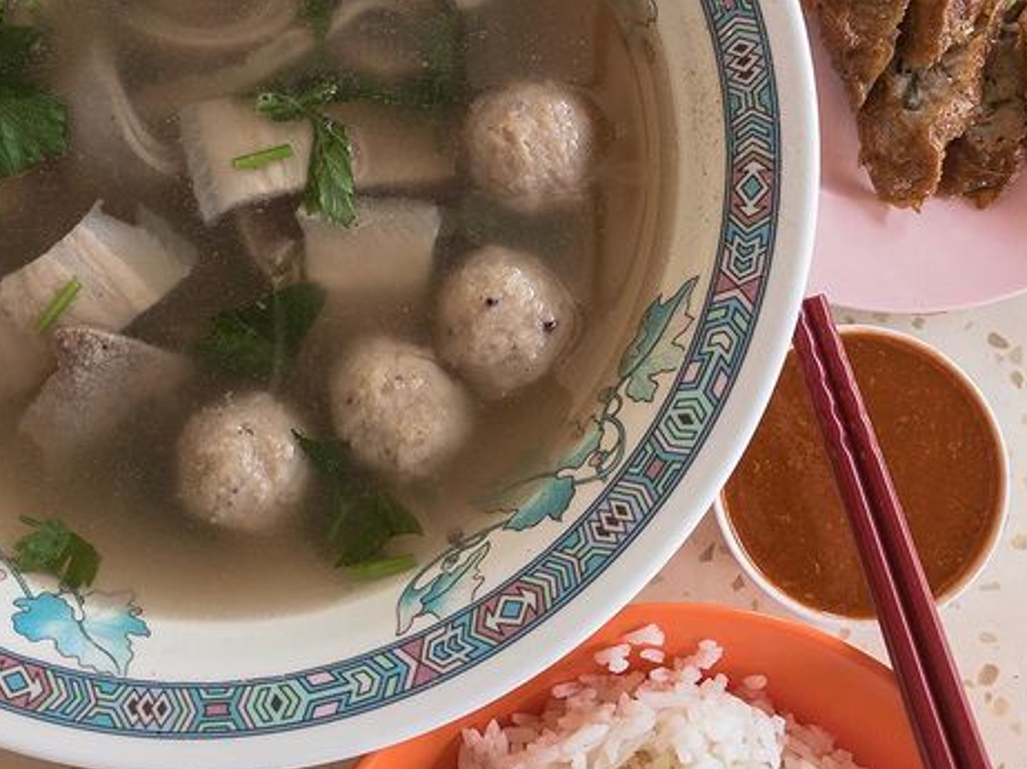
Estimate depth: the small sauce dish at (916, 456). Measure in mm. 444mm
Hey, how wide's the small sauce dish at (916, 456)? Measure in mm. 64mm
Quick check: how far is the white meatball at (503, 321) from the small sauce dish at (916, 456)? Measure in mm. 109mm
